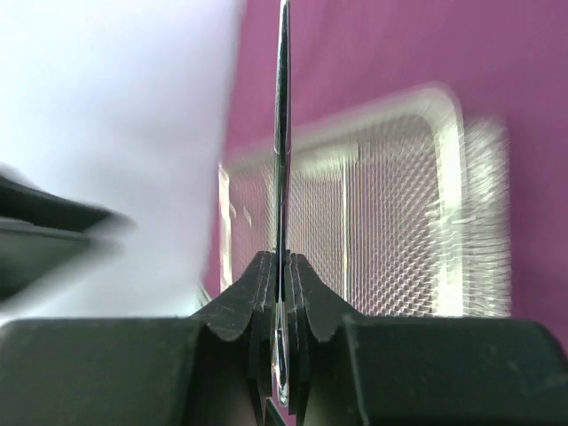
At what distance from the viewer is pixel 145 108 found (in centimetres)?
62.3

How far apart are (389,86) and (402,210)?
126mm

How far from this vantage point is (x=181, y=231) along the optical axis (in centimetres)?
73.3

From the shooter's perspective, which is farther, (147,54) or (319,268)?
(147,54)

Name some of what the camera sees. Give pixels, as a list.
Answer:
- clamp (282, 133)

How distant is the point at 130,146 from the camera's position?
2.066 feet

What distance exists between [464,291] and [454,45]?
0.666ft

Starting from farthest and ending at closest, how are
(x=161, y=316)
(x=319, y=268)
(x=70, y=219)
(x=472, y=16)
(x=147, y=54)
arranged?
(x=161, y=316) → (x=147, y=54) → (x=319, y=268) → (x=70, y=219) → (x=472, y=16)

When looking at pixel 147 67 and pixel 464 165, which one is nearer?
pixel 464 165

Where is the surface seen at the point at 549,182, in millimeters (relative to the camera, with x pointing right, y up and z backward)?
(178, 20, -230)

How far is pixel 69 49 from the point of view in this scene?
1.772ft

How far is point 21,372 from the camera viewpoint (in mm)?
30

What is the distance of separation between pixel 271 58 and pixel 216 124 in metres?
0.193

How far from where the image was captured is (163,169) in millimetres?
674

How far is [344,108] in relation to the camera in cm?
40.6

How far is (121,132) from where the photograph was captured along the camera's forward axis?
615mm

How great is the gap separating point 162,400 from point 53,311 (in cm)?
78.2

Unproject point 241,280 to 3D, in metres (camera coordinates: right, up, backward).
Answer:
(-0.012, -0.021, -0.106)
